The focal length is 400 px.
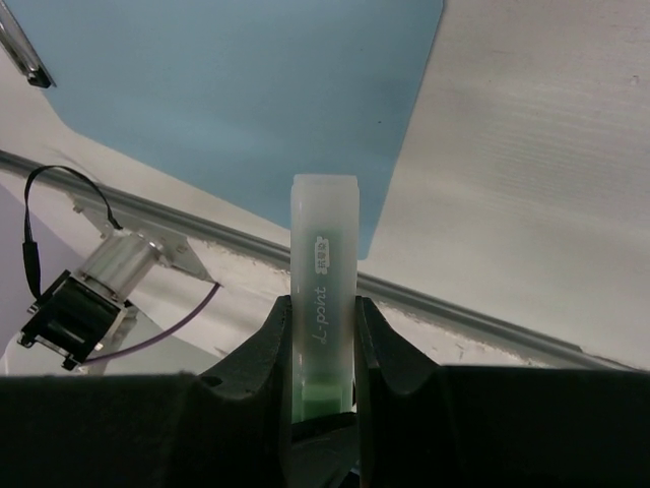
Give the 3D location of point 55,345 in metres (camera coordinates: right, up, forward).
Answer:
(-0.284, -0.102, 0.409)

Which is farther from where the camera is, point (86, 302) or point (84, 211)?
point (84, 211)

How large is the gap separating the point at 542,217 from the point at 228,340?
2.328 ft

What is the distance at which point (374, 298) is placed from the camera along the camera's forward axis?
0.360m

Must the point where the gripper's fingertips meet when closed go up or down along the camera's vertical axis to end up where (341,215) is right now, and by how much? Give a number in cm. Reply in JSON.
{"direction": "up", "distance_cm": 3.4}

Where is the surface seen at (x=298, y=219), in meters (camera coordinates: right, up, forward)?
(-0.010, 0.009, 0.131)

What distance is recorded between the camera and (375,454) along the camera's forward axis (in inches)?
3.12

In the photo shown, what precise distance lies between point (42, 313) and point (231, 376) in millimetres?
430

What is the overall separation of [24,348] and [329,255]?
416mm

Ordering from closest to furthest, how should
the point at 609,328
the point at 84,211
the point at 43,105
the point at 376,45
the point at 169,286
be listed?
the point at 376,45 < the point at 609,328 < the point at 43,105 < the point at 84,211 < the point at 169,286

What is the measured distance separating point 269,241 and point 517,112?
25.1cm

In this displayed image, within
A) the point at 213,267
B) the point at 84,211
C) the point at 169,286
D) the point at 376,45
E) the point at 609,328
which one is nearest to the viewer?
the point at 376,45

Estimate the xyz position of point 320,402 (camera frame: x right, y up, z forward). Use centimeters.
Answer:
(-0.3, -5.5, 14.1)

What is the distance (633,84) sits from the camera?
140mm

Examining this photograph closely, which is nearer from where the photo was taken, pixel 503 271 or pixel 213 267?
pixel 503 271

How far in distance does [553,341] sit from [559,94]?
202mm

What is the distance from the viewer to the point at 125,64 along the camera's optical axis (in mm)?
259

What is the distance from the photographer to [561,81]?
5.91 inches

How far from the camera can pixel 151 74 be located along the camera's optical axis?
0.256 meters

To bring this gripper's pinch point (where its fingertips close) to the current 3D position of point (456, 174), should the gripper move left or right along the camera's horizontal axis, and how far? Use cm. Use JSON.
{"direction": "right", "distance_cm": 6.8}

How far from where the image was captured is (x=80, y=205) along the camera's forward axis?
51.8cm

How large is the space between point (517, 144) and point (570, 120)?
0.023m

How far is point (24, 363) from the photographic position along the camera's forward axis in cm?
39.6

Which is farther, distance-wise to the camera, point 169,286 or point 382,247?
point 169,286

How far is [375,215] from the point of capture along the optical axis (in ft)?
0.880

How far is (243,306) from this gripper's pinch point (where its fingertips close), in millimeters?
442

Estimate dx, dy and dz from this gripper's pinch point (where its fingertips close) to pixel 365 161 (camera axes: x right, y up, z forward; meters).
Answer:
(0.022, 0.073, 0.083)
